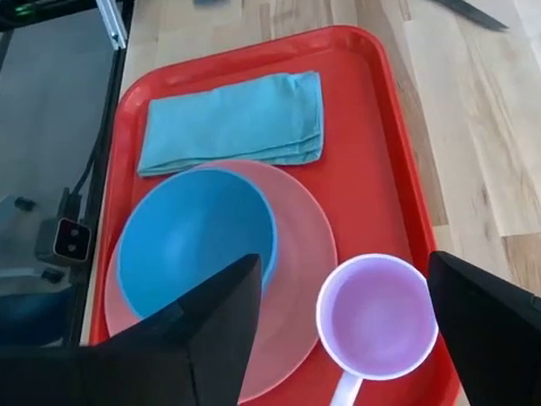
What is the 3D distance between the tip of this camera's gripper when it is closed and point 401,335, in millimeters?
192

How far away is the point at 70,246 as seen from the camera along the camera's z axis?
0.43m

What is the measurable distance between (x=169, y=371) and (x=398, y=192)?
13.89 inches

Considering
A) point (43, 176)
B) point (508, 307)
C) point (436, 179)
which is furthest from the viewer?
point (43, 176)

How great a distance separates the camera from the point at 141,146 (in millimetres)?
501

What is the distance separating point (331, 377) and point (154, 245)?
0.21 meters

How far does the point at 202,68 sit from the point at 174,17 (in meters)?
0.14

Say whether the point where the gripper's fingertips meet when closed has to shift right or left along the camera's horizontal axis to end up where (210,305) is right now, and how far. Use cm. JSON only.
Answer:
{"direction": "left", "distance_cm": 3.4}

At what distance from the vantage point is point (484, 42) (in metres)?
0.41

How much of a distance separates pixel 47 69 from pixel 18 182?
666 mm

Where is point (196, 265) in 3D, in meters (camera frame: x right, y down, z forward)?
(-0.076, 0.066, 0.393)

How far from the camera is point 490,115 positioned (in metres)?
0.38

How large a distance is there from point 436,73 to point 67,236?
1.520 ft

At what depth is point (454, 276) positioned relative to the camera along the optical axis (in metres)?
0.08

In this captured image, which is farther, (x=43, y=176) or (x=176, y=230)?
(x=43, y=176)

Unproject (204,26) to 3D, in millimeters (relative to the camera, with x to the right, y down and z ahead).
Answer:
(-97, -264, 559)

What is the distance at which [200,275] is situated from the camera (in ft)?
1.27

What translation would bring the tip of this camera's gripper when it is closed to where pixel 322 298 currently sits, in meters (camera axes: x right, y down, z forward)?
(0.017, 0.052, 0.162)

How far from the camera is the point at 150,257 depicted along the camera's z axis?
0.38 meters

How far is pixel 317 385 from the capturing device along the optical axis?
0.33 meters

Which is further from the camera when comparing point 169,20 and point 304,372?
point 169,20

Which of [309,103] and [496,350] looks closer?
[496,350]

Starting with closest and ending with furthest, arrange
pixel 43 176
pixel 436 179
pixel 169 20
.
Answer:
pixel 436 179 → pixel 169 20 → pixel 43 176

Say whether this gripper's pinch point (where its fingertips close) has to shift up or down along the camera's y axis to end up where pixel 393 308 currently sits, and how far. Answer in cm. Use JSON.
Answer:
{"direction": "down", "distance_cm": 6.3}

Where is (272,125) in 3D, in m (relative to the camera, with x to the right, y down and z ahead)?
(0.003, -0.092, 0.441)

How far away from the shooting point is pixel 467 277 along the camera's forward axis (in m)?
0.08

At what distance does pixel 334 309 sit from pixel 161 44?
483 mm
